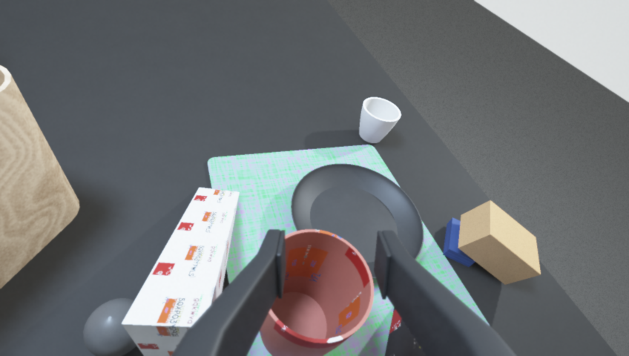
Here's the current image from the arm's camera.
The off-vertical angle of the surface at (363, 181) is 60 deg.
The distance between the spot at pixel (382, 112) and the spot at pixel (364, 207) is 174 mm.
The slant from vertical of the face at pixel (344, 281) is 4 deg.
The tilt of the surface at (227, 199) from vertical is 63 deg.
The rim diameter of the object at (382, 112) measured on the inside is 52 mm.
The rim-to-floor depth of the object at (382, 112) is 47 mm.
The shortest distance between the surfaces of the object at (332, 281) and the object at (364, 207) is 24 mm.
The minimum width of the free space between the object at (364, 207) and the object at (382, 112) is 72 mm.
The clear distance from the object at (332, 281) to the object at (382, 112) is 240 mm.
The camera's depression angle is 46 deg.
